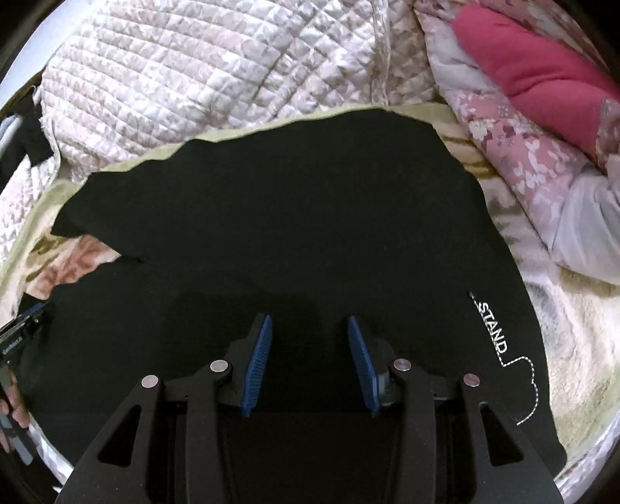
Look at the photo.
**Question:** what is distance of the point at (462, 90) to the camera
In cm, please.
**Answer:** The point at (462, 90) sits about 22.5 cm away.

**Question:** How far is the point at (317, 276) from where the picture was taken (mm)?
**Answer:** Roughly 137 mm.

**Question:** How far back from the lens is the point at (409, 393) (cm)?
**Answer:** 6.2 cm or so.

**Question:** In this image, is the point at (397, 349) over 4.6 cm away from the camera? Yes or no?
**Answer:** Yes

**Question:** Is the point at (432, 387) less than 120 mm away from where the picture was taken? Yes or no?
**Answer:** Yes

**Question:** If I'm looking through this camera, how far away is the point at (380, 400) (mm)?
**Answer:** Roughly 65 mm.

